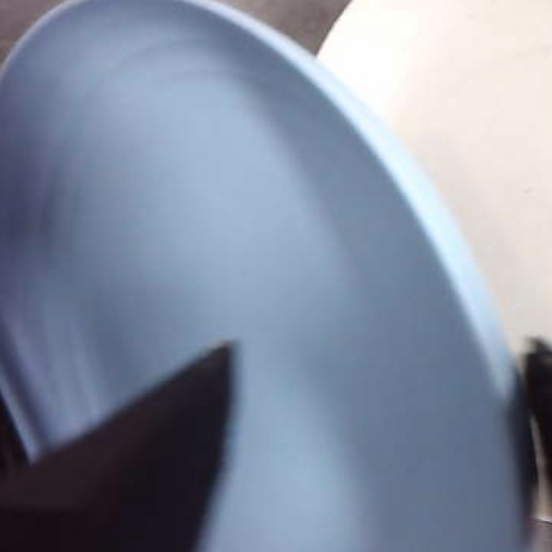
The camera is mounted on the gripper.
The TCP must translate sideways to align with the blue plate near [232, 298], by 3.8cm to the left.
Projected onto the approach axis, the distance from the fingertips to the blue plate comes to 4.6cm.
